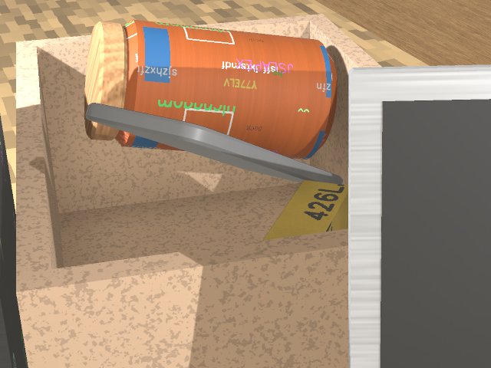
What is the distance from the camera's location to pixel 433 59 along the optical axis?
319.0cm

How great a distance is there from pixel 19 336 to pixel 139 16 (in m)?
0.720

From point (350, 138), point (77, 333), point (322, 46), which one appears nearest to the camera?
point (350, 138)

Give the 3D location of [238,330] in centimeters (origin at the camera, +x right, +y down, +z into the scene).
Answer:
(-0.2, 5.4, 34.5)

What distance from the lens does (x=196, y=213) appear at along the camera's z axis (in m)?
0.618

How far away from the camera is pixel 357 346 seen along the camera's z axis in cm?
28.1

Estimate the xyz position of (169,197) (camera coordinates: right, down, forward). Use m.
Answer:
(-0.052, 0.009, 0.638)

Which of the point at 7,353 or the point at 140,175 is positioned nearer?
the point at 7,353

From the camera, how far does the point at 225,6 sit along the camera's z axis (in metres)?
1.096

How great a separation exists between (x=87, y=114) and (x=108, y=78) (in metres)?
0.071

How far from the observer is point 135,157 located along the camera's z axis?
0.620m

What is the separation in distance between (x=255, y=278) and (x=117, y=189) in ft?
1.001

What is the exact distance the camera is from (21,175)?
0.404 m

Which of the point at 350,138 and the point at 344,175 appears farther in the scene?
the point at 344,175

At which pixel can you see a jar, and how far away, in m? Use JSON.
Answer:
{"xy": [214, 83], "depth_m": 0.510}

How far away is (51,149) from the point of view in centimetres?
60.4

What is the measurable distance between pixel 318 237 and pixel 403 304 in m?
0.073

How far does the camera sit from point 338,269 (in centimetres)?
34.3
